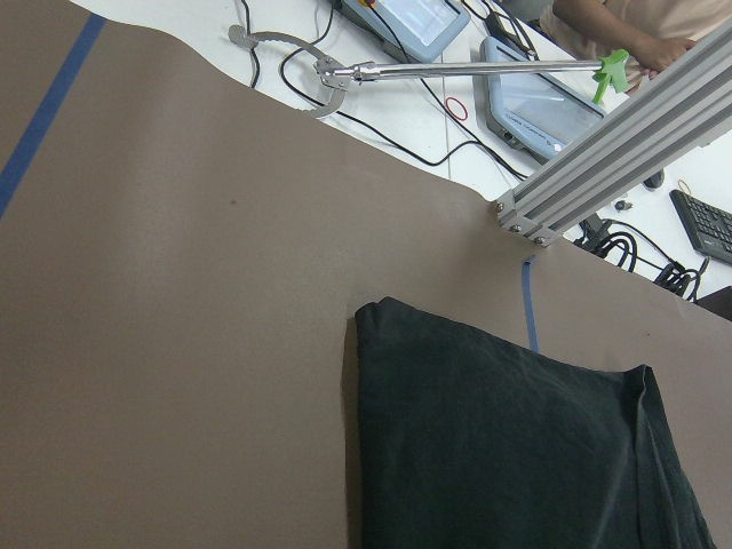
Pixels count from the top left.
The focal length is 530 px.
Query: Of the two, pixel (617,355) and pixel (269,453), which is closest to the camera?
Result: pixel (269,453)
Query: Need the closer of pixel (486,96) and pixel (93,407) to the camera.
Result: pixel (93,407)
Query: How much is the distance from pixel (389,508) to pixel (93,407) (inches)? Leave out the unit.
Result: 6.8
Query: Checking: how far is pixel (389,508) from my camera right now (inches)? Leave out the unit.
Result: 12.3
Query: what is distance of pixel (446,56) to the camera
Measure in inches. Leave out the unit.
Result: 33.0
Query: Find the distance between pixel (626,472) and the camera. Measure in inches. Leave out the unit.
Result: 17.5
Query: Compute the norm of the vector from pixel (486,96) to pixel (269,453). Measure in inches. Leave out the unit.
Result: 27.6
